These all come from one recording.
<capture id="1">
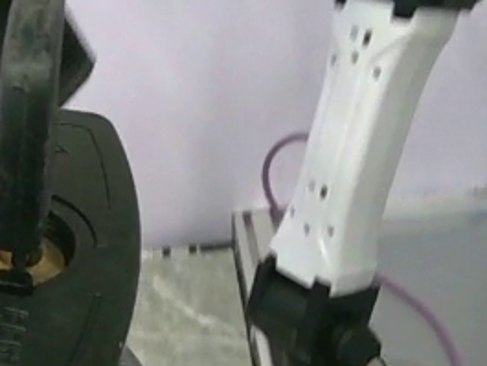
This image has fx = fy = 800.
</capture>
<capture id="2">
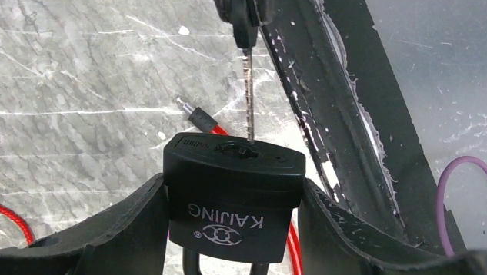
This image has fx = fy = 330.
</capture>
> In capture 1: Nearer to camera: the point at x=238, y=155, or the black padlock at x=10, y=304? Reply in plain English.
Checking the point at x=238, y=155 against the black padlock at x=10, y=304, the one with less depth is the black padlock at x=10, y=304.
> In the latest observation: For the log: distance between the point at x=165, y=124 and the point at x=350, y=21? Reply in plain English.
From the point at x=165, y=124 to the point at x=350, y=21 it is 22.6 centimetres.
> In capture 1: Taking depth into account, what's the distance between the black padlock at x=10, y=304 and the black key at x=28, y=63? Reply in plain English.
The 3D distance between the black padlock at x=10, y=304 and the black key at x=28, y=63 comes to 2.7 centimetres.
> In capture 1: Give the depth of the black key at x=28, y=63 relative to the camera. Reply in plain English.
The black key at x=28, y=63 has a depth from the camera of 7.9 centimetres.
